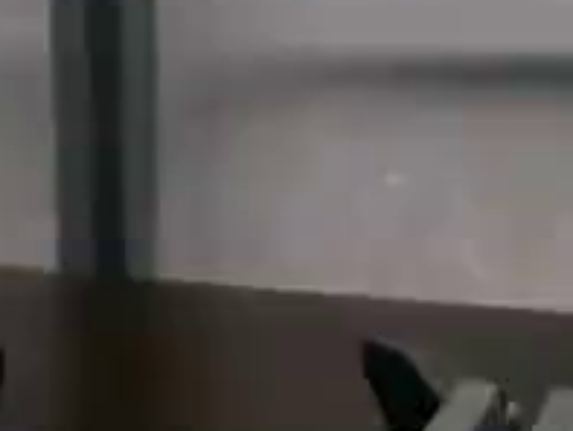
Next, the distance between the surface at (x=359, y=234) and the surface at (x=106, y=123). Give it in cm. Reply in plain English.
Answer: From the surface at (x=359, y=234) to the surface at (x=106, y=123) it is 17.7 centimetres.
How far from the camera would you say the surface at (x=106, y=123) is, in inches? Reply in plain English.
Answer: Measured from the camera, the surface at (x=106, y=123) is 23.8 inches away.
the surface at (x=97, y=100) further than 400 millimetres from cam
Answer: yes
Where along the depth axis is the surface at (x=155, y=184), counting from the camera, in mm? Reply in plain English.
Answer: In this image, the depth of the surface at (x=155, y=184) is roughly 617 millimetres.
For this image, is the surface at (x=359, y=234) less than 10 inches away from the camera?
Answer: no
